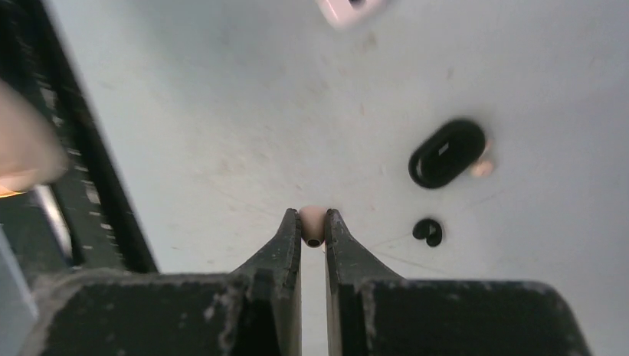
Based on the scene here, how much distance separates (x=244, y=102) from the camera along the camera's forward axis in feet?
0.983

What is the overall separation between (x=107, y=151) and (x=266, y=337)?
340 millimetres

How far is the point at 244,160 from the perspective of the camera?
0.308 metres

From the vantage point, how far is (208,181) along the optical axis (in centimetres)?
31.6

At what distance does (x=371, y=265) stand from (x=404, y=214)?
22.4cm

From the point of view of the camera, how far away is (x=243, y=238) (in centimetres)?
32.1

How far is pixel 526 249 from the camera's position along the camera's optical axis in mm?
289

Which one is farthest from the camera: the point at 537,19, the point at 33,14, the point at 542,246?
the point at 33,14

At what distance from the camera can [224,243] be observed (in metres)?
0.325

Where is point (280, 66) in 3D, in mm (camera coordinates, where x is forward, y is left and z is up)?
(290, 30, 98)

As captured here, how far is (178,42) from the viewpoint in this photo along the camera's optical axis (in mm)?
298

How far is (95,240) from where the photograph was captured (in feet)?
1.115

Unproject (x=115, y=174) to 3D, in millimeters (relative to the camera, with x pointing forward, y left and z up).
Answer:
(331, 201, 3)

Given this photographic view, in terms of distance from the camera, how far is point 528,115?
0.271 meters

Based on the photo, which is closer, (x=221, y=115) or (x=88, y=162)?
(x=221, y=115)

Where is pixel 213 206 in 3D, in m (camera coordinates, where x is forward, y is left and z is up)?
(0.320, 0.098, -0.027)

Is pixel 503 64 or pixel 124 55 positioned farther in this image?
pixel 124 55

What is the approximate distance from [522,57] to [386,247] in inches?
7.75

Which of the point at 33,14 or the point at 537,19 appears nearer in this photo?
the point at 537,19

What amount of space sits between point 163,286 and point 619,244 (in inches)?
14.66

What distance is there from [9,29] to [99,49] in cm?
9.3

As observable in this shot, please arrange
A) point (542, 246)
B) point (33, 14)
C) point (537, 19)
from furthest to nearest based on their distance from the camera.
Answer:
1. point (33, 14)
2. point (542, 246)
3. point (537, 19)

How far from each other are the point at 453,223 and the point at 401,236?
1.84 inches
